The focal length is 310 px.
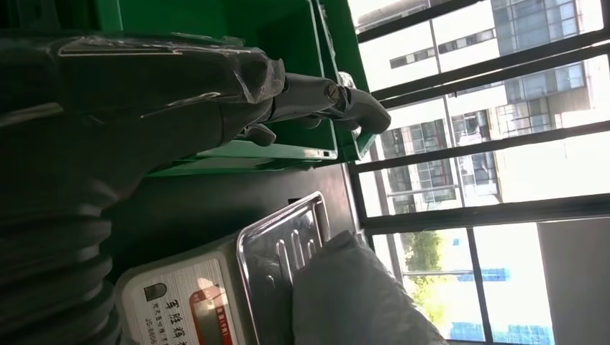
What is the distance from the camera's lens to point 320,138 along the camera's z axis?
514 mm
